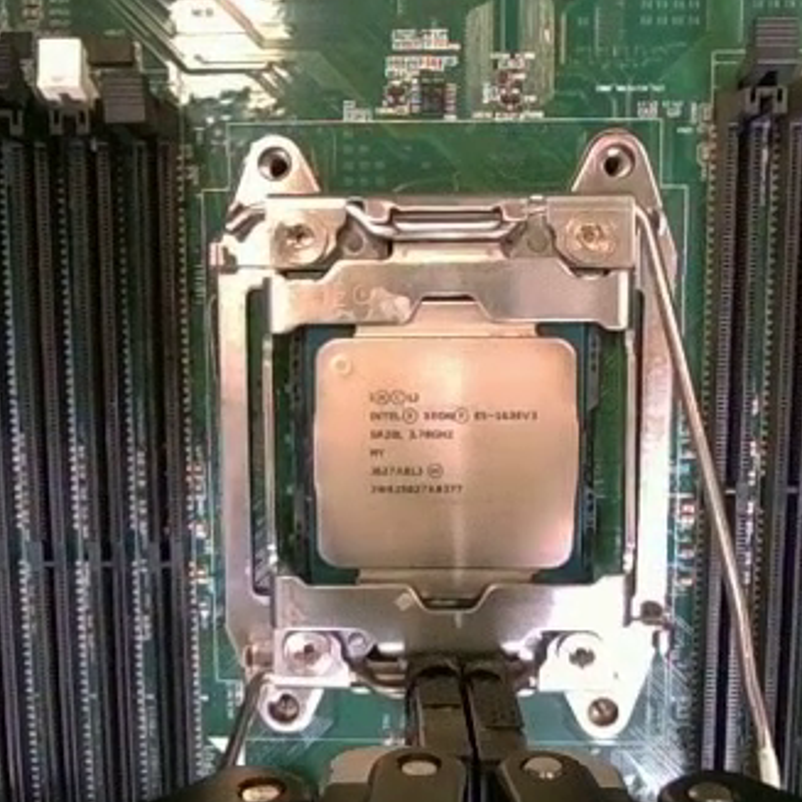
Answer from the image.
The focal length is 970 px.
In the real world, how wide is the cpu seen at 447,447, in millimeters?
43 millimeters
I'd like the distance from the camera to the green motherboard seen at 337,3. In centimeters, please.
15.6 centimeters
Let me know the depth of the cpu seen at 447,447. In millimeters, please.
157 millimeters
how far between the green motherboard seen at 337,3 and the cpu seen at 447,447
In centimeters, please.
7.4 centimeters
